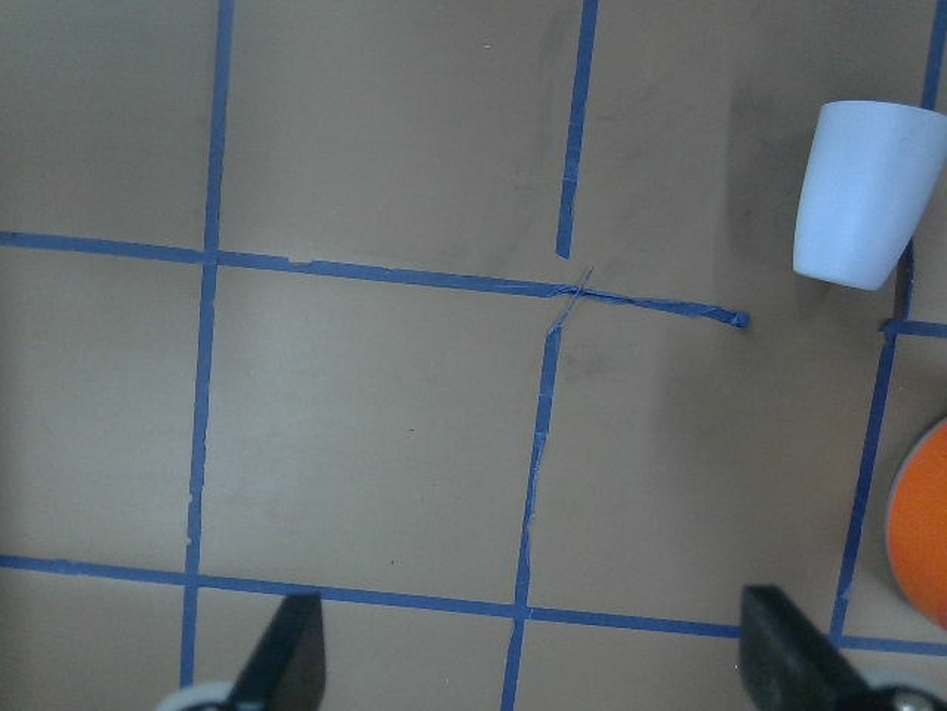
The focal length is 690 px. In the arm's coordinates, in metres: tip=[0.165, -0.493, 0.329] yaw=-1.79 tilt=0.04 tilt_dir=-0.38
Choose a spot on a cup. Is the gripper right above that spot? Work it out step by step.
Cup: pixel (863, 194)
Where the gripper would land: (494, 410)
Gap right in the image ≈ 0.223 m
Gap up in the image ≈ 0.135 m
Image right, in the arm's axes = (cos(yaw), sin(yaw)) = (cos(-1.79), sin(-1.79)) = (-0.217, -0.976)
Image up, in the arm's axes = (-sin(yaw), cos(yaw)) = (0.976, -0.217)
Move = gap right * image right + gap up * image up = 0.223 * (-0.217, -0.976) + 0.135 * (0.976, -0.217) = (0.083, -0.247) m
Goal = tip + move = (0.165, -0.493) + (0.083, -0.247) = (0.248, -0.740) m
Length of the move = sqrt(0.083^2 + (-0.247)^2) = 0.261 m
Lined up (within 0.02 m)? 0.261 >= 0.02, so no
